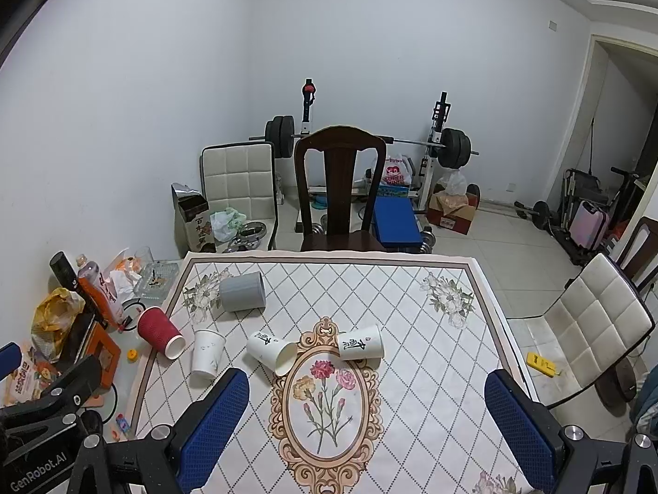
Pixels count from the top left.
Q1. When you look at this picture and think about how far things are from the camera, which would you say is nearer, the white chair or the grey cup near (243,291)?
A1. grey cup

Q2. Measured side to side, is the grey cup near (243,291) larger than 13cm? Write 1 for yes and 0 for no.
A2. 0

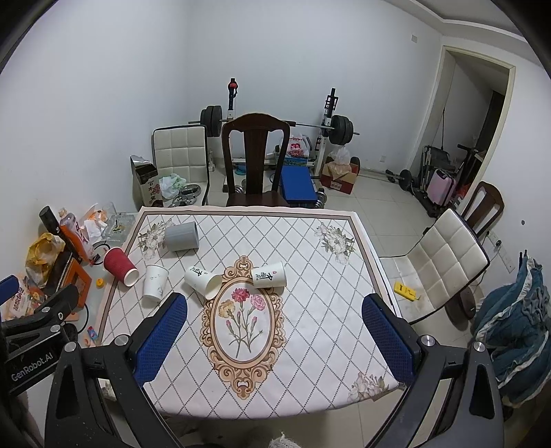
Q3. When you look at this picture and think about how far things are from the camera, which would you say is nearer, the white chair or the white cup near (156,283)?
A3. white cup

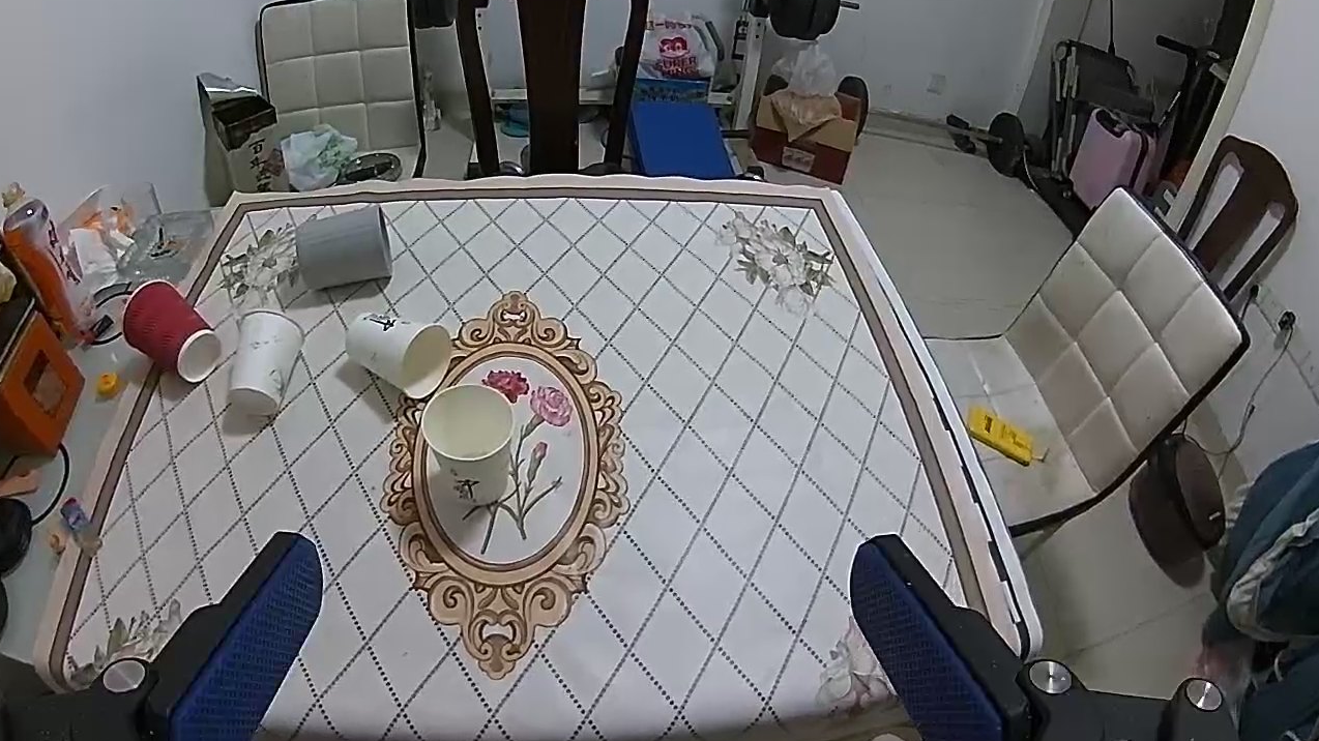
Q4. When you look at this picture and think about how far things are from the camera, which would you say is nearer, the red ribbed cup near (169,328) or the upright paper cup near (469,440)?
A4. upright paper cup

